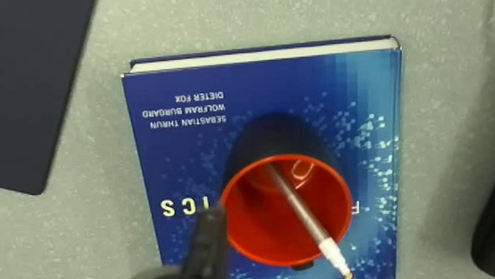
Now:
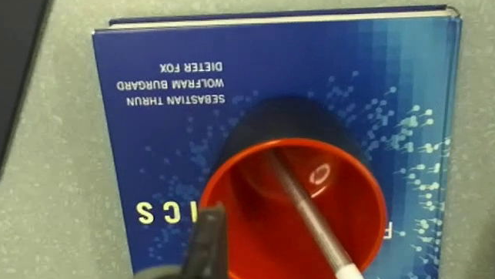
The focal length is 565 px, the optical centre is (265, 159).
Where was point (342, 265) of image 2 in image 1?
[323, 239]
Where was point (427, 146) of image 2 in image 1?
[381, 143]
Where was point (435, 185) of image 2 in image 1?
[389, 171]
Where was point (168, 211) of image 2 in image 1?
[186, 205]
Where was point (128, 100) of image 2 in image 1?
[152, 124]
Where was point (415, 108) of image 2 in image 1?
[370, 116]
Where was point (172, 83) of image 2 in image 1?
[185, 110]
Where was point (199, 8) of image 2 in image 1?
[200, 47]
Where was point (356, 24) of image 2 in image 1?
[323, 58]
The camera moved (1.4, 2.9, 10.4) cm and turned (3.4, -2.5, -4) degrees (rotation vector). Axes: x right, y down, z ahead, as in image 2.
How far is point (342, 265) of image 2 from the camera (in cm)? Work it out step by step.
Match in image 1: (323, 239)
Lens distortion: small
Without the rotation = (323, 239) rotated by (-3.4, 2.5, 4) degrees = (342, 279)
Disparity in y = 279 - 265 = 14 px
Pixels from centre = 279 - 159 = 120 px
Depth = (focal length * move down - pixels from centre * move ahead) / disparity = (565 * 2.9 - 120 * 10.4) / 14 = (1638.5 - 1248) / 14 = 390.5 / 14 = 27.9 cm
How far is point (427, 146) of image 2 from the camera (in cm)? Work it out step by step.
Match in image 1: (381, 143)
Lens distortion: small
Without the rotation = (381, 143) rotated by (-3.4, 2.5, 4) degrees = (407, 186)
Disparity in y = 186 - 146 = 40 px
Pixels from centre = 186 - 159 = 27 px
Depth = (focal length * move down - pixels from centre * move ahead) / disparity = (565 * 2.9 - 27 * 10.4) / 40 = (1638.5 - 280.8) / 40 = 1357.7 / 40 = 33.9 cm
